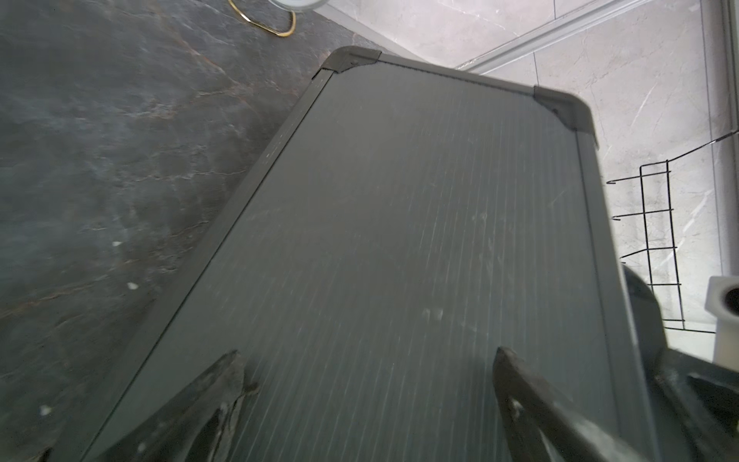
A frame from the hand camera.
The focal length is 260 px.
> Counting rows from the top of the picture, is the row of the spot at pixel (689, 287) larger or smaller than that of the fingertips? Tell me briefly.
The row number is smaller for the spot at pixel (689, 287).
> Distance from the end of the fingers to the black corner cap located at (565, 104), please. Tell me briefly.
0.202 metres from the fingertips.
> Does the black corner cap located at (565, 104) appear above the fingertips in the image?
Yes.
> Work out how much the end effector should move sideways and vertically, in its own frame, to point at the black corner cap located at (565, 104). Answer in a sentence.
You'd move 0.136 metres right and 0.076 metres up.
